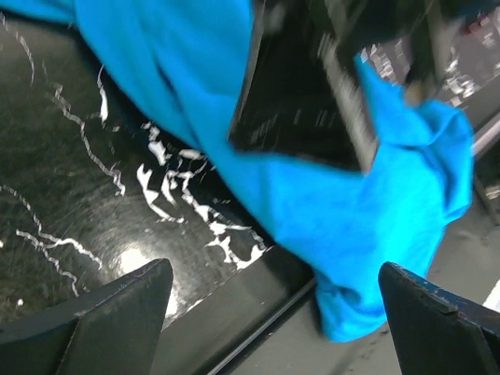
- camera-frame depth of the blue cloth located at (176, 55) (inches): 7.6
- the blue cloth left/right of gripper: left
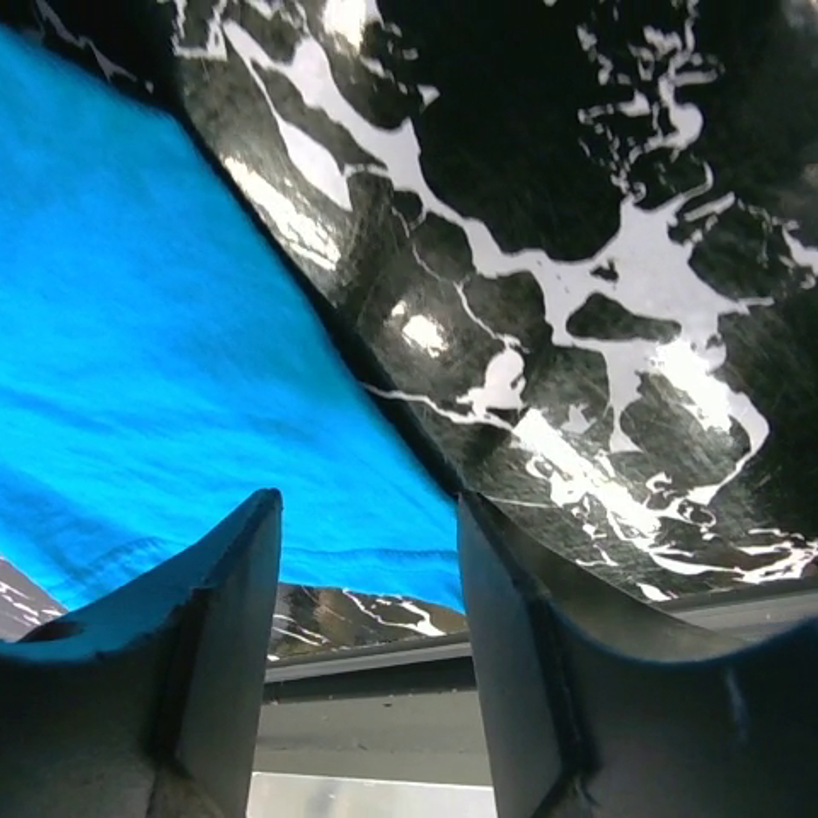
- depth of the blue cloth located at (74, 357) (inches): 6.0
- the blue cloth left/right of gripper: left
